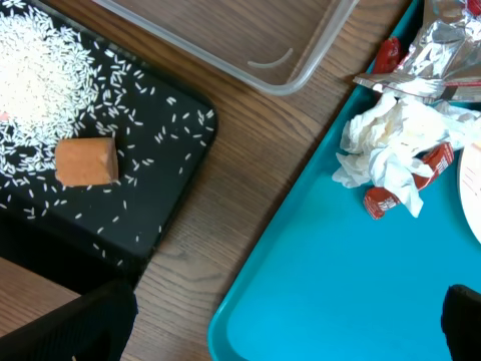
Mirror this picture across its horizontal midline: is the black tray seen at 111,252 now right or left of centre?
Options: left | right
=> left
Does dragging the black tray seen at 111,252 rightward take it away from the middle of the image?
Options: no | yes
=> no
